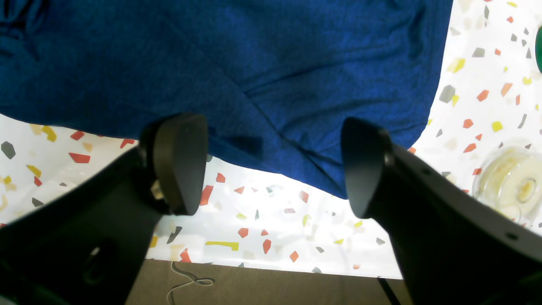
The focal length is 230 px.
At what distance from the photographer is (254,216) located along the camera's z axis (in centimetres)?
21.1

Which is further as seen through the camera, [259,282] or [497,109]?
[259,282]

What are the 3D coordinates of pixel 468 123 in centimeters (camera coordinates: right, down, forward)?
(17.4, -2.6, 20.3)

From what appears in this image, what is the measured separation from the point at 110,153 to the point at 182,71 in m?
0.090

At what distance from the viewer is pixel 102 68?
0.519 feet

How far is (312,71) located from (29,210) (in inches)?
10.04

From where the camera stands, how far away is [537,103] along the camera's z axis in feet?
0.670

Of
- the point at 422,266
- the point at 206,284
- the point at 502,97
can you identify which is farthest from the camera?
the point at 206,284

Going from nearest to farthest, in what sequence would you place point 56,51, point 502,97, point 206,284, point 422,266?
point 422,266 < point 56,51 < point 502,97 < point 206,284

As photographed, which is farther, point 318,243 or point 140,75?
point 318,243

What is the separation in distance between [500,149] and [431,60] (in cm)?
11.7

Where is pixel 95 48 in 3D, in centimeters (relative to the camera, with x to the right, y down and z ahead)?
(-11.8, -7.0, 15.4)

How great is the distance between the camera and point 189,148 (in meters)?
0.084

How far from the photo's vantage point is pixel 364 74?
0.181 m

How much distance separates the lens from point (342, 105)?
7.30 inches

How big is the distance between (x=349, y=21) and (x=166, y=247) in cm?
23.1

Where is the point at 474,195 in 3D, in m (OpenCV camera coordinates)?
(0.198, 0.041, 0.224)

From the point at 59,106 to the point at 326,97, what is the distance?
19.4 centimetres

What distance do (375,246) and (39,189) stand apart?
301 millimetres

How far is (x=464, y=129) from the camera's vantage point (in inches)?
8.07

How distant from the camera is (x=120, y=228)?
64 millimetres

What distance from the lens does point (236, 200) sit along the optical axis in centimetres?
20.6
